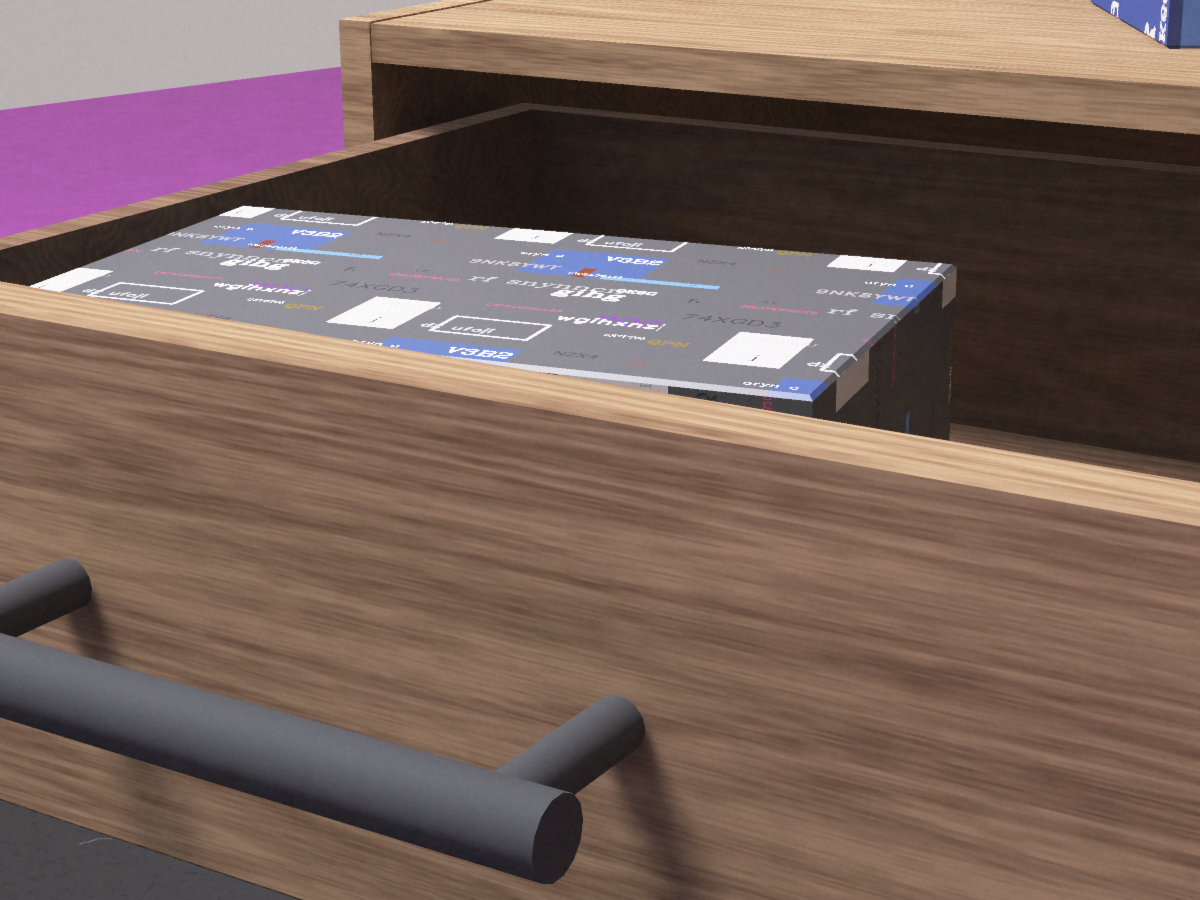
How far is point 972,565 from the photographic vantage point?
0.826 feet

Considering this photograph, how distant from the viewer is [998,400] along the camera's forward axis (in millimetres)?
532

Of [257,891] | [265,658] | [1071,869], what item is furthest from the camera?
[257,891]

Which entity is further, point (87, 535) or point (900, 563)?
point (87, 535)

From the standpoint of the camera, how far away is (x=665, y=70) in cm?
50.1

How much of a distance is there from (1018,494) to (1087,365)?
28.1 centimetres

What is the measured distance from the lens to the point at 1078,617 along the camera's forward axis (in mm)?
246

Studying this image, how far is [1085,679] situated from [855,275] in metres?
0.181

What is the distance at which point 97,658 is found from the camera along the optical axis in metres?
0.336

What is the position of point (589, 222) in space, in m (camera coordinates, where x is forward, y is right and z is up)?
(0.581, -0.003, 0.060)

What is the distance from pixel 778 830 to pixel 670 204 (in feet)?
1.017

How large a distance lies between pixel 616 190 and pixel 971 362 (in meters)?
0.105

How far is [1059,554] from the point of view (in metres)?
0.245

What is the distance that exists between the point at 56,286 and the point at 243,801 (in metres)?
0.132

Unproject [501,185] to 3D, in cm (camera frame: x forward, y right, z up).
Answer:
(57.5, -2.6, 6.9)

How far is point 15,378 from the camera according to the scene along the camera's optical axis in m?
0.328

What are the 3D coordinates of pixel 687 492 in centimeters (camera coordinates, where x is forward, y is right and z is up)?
(27.0, 1.1, -0.5)

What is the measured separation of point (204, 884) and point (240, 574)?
25.5cm

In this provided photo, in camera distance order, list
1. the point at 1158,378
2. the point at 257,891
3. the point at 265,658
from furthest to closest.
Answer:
the point at 257,891, the point at 1158,378, the point at 265,658

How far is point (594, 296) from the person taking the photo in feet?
1.331

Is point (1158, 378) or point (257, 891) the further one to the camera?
point (257, 891)

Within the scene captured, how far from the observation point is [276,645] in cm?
31.4
